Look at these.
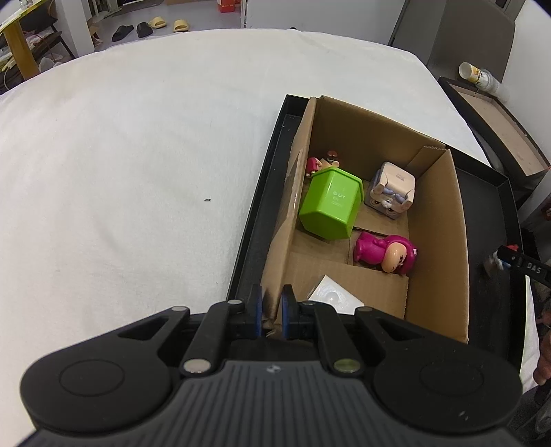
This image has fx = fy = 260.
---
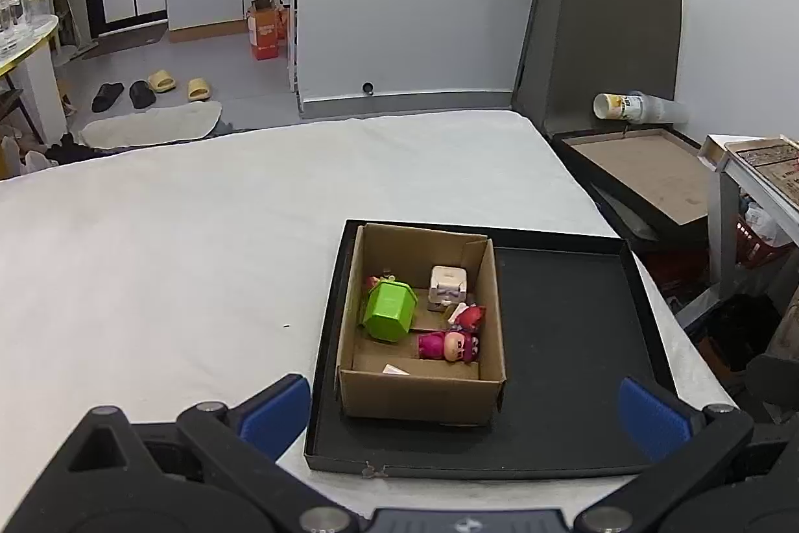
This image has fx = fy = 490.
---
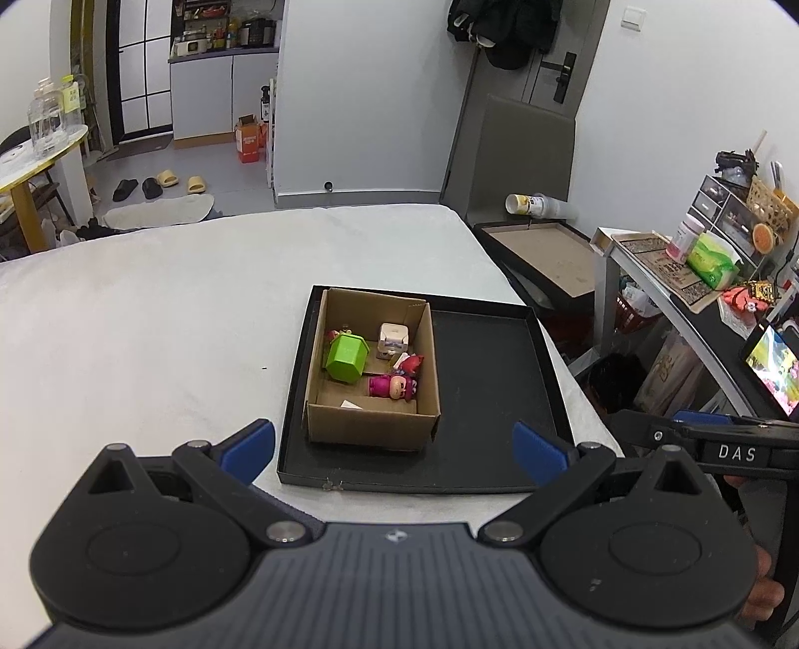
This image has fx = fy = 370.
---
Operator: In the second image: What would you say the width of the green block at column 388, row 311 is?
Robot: 2.1 inches
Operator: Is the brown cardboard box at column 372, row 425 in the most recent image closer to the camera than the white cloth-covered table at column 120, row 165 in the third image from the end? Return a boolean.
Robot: false
